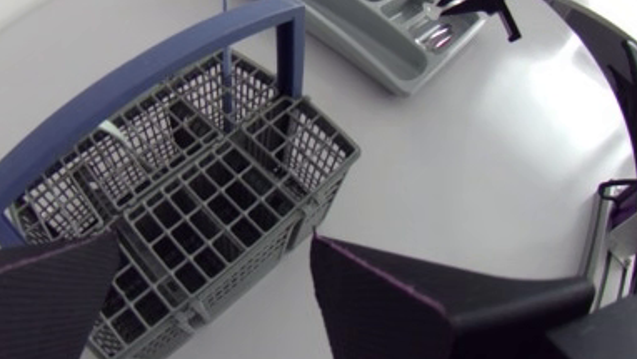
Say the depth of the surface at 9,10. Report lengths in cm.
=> About 42.3 centimetres.
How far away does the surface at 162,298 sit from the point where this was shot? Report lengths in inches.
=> Estimated at 7.6 inches.
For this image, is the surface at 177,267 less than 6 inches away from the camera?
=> no
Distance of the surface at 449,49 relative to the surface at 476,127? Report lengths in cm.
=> 11.5 centimetres or so.
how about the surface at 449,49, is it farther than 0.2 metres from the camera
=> yes
